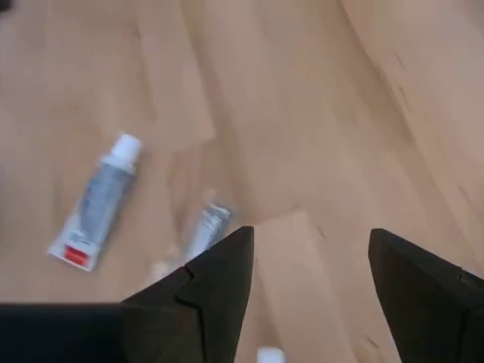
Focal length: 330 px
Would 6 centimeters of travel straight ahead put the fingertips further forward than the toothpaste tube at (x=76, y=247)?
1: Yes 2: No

2

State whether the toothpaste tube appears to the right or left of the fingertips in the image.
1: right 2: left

2

